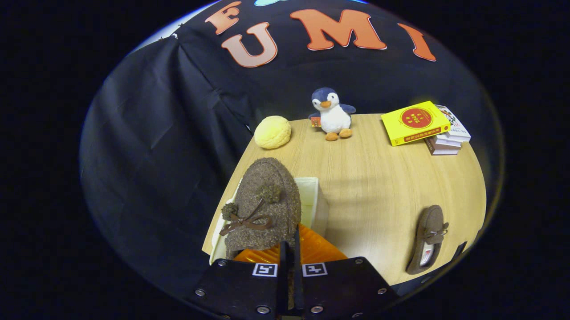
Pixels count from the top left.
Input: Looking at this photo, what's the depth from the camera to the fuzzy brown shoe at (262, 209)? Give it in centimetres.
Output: 13.1
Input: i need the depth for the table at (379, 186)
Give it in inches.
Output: 14.4
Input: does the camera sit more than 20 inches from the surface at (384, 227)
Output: No
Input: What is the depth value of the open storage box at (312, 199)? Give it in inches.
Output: 9.9
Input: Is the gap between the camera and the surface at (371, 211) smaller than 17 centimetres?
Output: No
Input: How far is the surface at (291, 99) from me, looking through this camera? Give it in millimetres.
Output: 769
